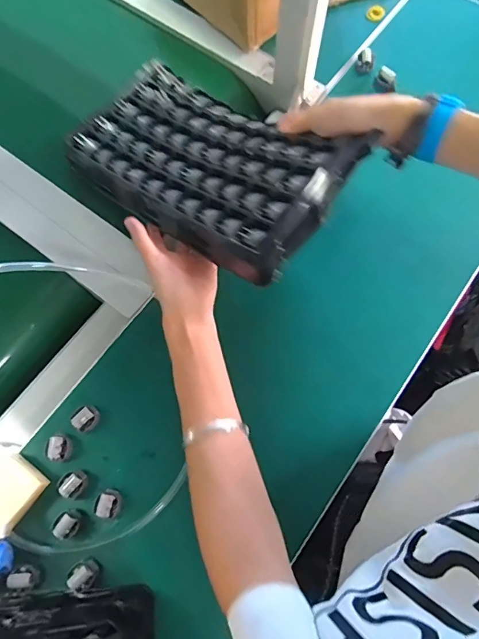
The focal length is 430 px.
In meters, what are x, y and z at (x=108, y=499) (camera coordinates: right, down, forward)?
(-0.132, 0.181, 0.438)

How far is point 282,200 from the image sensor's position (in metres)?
0.444

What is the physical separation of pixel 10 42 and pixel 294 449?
2.414ft

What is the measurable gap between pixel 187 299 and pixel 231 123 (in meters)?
0.252

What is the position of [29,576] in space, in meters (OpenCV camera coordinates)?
(-0.202, 0.246, 0.418)

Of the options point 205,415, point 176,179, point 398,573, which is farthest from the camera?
point 176,179

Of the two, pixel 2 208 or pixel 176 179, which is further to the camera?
pixel 2 208

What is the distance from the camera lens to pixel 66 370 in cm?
55.2

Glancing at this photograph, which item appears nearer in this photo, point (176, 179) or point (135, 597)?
point (135, 597)

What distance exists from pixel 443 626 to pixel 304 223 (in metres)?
0.332

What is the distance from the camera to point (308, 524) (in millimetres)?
542

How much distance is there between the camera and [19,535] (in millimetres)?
423

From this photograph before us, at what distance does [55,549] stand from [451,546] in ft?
1.160

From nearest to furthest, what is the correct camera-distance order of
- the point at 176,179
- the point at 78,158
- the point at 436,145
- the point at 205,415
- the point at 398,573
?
1. the point at 398,573
2. the point at 205,415
3. the point at 436,145
4. the point at 176,179
5. the point at 78,158

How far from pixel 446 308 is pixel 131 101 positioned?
0.499m

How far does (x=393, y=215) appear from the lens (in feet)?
1.669

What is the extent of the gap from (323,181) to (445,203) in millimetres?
149

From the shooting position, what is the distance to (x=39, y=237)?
549 mm

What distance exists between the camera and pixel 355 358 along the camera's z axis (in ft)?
1.898

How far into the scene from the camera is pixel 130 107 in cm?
59.3

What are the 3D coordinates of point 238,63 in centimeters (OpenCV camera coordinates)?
(-0.1, -37.4, 63.5)

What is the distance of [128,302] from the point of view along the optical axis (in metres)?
0.529
